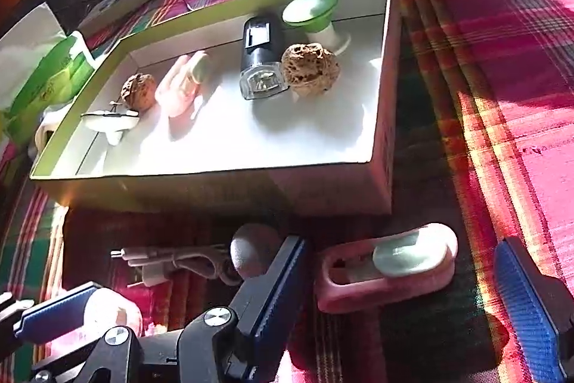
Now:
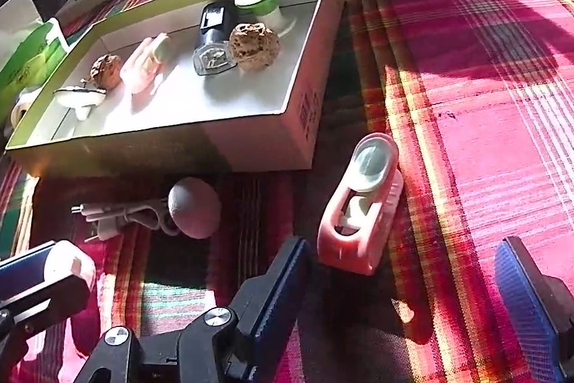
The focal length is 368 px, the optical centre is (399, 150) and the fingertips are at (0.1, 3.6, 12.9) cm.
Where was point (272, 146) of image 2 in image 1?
[350, 193]
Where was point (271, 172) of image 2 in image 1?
[345, 217]
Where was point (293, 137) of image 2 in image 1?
[376, 184]
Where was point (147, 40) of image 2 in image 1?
[183, 58]
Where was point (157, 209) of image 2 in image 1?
[212, 257]
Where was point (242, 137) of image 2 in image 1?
[315, 184]
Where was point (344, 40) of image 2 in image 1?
[407, 61]
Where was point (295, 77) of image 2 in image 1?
[374, 115]
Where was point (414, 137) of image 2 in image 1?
[500, 176]
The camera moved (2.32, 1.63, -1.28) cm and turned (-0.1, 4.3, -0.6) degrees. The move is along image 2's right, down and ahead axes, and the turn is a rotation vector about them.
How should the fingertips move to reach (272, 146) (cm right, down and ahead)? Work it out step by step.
Same point in image 1: (350, 193)
Lens distortion: too large to triangulate
Estimated depth: about 14.0 cm
Right of the camera: about -5.0 cm
Down from the camera: about -0.2 cm
From the fingertips = (right, down, depth) - fingertips = (-5.0, -0.2, 14.0) - (0.1, 3.6, 12.9) = (-5.1, -3.8, 1.1) cm
Between the fingers? no
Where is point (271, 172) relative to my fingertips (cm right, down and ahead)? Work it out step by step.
Same point in image 1: (345, 217)
Lens distortion: too large to triangulate
Estimated depth: about 15.6 cm
Right of the camera: about -5.7 cm
Down from the camera: about 0.9 cm
From the fingertips = (right, down, depth) - fingertips = (-5.7, 0.9, 15.6) - (0.1, 3.6, 12.9) = (-5.8, -2.7, 2.7) cm
Between the fingers? no
